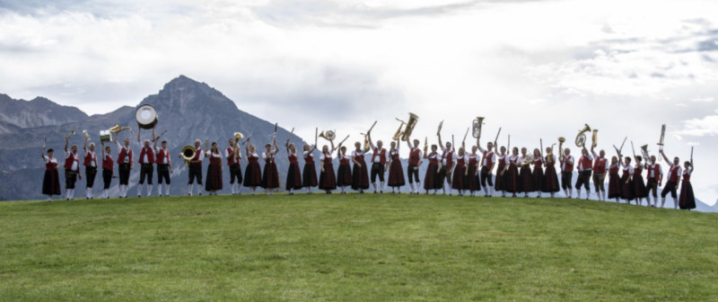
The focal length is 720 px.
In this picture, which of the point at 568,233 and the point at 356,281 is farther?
the point at 568,233

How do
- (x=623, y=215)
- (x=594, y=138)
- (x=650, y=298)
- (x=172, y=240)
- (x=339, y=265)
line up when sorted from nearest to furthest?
1. (x=650, y=298)
2. (x=339, y=265)
3. (x=172, y=240)
4. (x=623, y=215)
5. (x=594, y=138)

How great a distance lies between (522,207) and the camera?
2767 centimetres

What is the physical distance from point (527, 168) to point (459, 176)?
10.6 ft

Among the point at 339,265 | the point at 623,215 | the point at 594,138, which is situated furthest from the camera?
the point at 594,138

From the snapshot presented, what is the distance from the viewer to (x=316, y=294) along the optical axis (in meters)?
14.8

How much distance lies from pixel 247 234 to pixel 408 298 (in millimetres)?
8096

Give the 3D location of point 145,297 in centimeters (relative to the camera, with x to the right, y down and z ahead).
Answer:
(-431, 297, 1448)

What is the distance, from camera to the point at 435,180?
3384 centimetres

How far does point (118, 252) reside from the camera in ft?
62.8

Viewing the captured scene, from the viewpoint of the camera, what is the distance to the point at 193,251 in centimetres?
1919

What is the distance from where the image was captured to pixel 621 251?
760 inches

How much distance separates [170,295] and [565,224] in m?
13.8

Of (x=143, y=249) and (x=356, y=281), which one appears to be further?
(x=143, y=249)

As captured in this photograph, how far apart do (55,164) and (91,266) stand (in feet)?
52.4

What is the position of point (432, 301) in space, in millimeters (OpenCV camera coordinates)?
(1458, 2997, 14281)

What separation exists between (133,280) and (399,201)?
14.5 m

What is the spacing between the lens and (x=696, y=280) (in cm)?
1627

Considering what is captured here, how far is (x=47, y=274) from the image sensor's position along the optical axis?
16781mm

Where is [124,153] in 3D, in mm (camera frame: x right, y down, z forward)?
(-10340, 99, 31562)

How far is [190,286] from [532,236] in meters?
10.3

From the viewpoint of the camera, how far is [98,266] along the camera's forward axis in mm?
17547

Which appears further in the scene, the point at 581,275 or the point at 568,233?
the point at 568,233
